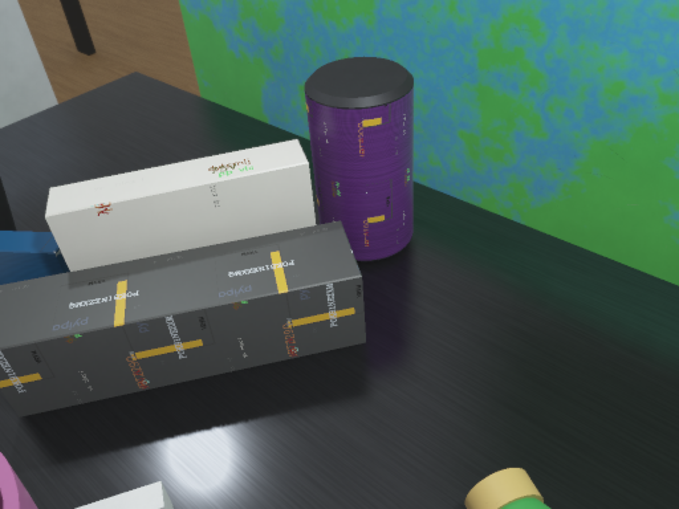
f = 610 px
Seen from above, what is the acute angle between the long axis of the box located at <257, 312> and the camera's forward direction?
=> 81 degrees
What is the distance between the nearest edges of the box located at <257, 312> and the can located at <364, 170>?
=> 2 cm
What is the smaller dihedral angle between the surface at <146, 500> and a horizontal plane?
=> 0 degrees
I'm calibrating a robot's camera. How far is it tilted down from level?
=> 40 degrees
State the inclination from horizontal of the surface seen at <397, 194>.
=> 90 degrees
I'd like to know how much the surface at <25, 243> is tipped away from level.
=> 0 degrees
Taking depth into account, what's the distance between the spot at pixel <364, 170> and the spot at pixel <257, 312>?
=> 11 cm
